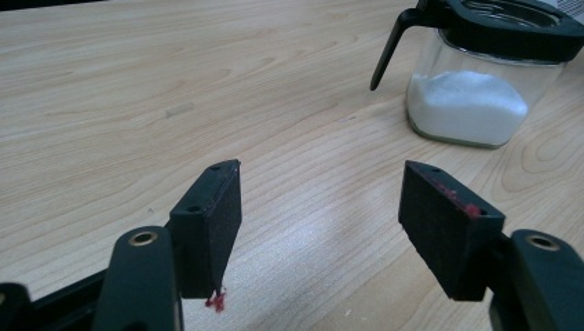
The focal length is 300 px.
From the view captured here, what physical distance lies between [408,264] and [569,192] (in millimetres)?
131

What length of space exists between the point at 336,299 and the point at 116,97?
21.6cm

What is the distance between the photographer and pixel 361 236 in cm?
15.6

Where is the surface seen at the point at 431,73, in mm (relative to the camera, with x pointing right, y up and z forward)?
(93, 61, 198)

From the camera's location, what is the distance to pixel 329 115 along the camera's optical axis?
0.763ft

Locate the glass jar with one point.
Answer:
(475, 97)

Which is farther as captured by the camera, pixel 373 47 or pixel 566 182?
pixel 373 47

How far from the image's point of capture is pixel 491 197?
0.182 meters

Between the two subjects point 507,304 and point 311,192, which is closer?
point 507,304

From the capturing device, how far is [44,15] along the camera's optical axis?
32.8 cm

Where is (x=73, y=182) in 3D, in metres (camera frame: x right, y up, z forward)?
(-0.124, -0.009, 0.168)

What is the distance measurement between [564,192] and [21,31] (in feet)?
1.580

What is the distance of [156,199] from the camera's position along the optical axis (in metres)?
0.164

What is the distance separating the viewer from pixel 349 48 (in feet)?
1.061

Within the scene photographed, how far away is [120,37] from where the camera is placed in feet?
0.999

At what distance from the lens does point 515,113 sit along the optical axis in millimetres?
193

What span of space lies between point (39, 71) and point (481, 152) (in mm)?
356

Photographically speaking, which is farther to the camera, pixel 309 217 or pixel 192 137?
pixel 192 137
